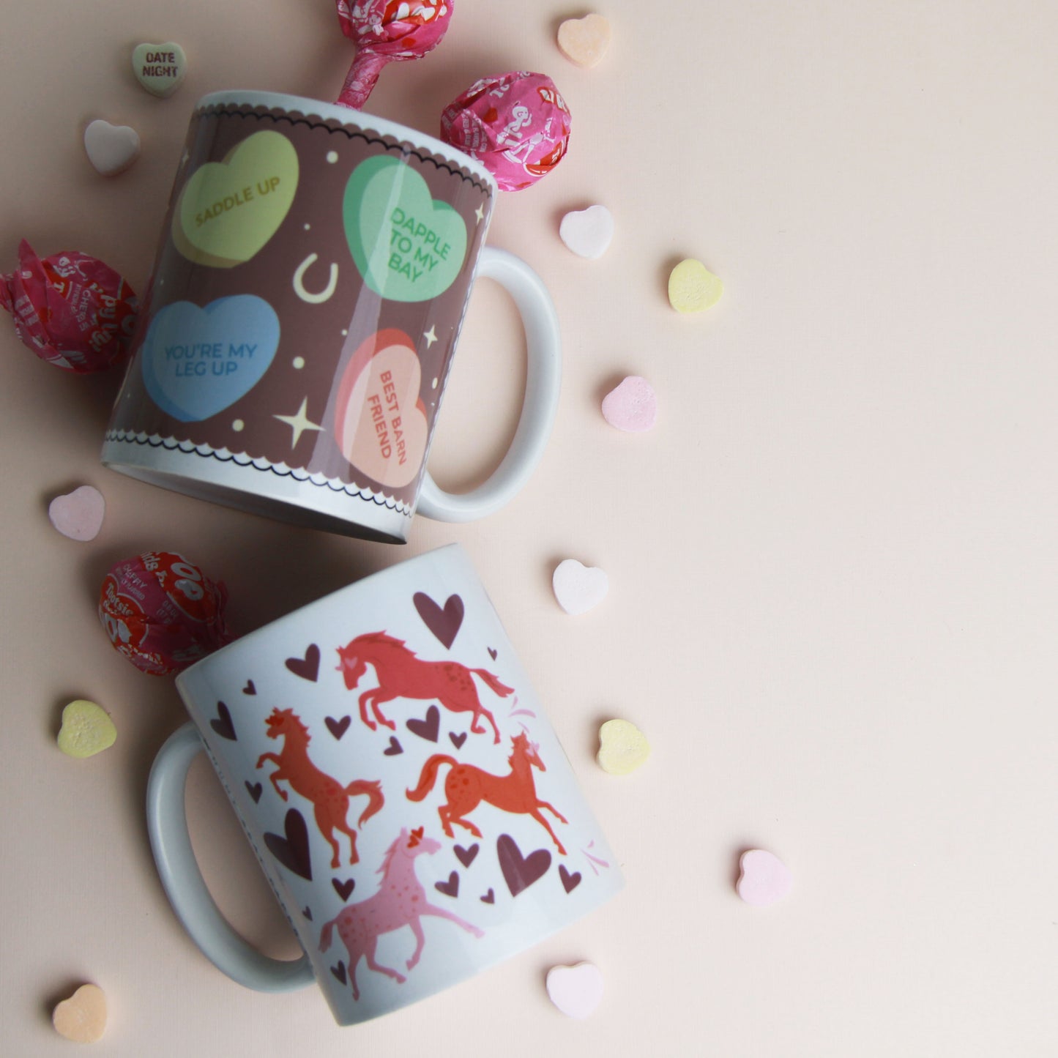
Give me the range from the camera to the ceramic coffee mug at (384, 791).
0.316 metres
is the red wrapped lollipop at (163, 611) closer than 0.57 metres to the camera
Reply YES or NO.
YES
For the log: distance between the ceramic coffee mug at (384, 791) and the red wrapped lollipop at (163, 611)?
0.087 metres
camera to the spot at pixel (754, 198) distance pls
0.407 metres
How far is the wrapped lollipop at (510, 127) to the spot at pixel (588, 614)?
0.133 metres
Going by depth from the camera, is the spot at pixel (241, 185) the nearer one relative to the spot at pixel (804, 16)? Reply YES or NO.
YES
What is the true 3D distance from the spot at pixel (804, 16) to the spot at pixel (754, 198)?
0.055 metres
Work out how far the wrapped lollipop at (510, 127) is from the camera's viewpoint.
0.364 metres
